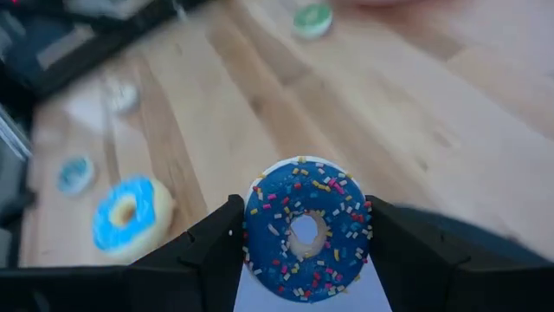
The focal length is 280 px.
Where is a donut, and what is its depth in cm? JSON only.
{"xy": [132, 221], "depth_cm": 25.4}
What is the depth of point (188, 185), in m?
0.29
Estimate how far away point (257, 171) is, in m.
0.27
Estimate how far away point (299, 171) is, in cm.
9.4
